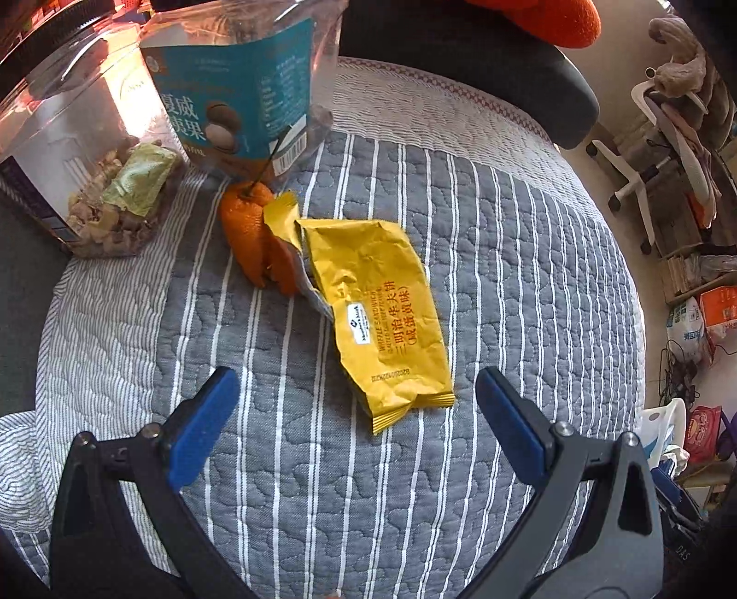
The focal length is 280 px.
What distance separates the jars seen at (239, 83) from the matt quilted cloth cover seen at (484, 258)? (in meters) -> 0.196 m
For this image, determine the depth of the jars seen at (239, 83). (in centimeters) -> 9.2 cm
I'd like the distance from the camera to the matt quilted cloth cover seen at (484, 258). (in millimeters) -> 200 mm
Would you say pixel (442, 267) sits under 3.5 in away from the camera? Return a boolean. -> False
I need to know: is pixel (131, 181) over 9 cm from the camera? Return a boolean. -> True
